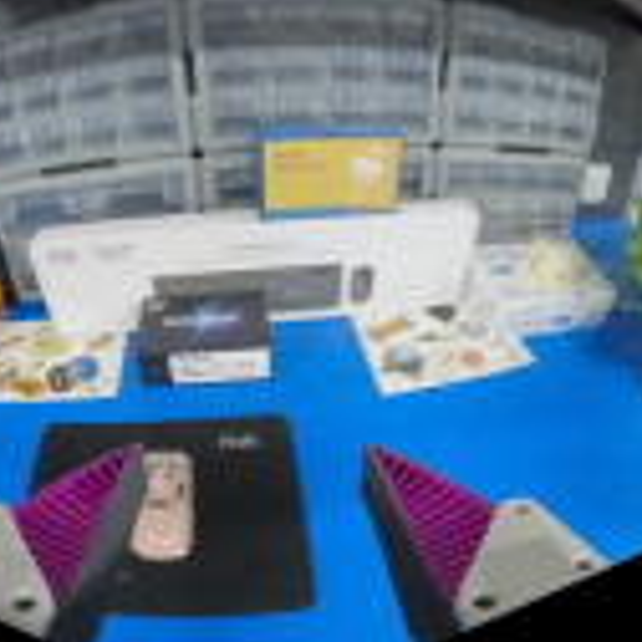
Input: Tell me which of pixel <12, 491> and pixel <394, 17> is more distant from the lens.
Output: Pixel <394, 17>
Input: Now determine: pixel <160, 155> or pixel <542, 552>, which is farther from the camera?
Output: Pixel <160, 155>
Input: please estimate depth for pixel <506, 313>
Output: Around 51.7 cm
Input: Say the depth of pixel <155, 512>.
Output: Around 33.4 cm
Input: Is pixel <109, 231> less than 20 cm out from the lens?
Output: No
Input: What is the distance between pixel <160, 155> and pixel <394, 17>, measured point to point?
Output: Around 30.9 cm
